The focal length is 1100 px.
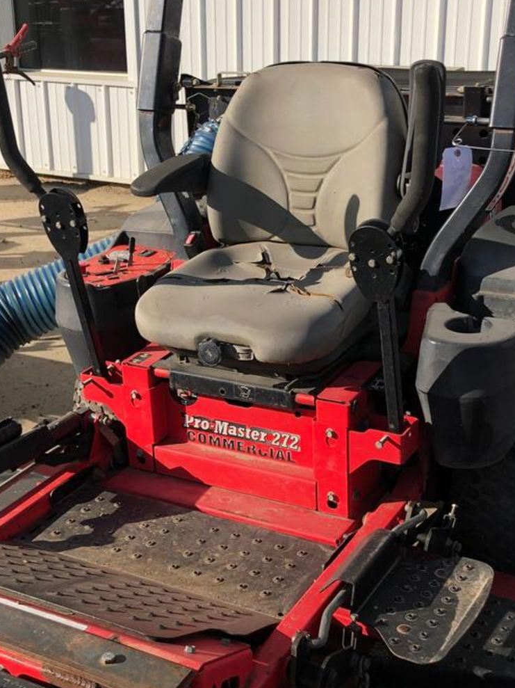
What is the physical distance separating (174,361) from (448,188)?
2.85 feet

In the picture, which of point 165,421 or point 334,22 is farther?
point 334,22

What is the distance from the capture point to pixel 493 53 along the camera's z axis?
21.9 feet

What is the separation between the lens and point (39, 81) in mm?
8567

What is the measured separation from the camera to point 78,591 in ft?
7.64

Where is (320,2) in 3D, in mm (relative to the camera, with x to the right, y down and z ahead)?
(402, -2178, 7147)

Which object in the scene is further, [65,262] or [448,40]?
[448,40]

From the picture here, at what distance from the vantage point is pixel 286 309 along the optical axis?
2754mm

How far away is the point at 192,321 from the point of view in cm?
283

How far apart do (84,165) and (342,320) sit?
242 inches

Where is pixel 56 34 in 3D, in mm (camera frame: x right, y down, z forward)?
(-1571, -2412, 8666)

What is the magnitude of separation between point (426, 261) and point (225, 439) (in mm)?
744

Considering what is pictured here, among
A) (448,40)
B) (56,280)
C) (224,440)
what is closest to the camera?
(224,440)

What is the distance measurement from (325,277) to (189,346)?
0.43 metres

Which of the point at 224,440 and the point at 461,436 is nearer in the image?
the point at 461,436

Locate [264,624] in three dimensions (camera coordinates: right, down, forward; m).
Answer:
(0.01, 0.59, 2.28)

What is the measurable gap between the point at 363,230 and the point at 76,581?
999 mm

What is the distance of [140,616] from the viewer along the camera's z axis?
7.23 ft

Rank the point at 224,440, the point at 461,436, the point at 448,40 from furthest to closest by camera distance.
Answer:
the point at 448,40 → the point at 224,440 → the point at 461,436

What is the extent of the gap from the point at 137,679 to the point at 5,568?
642 millimetres

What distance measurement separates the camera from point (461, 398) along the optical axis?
2506mm

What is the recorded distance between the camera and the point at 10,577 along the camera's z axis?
2353 millimetres

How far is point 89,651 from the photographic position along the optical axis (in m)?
1.98
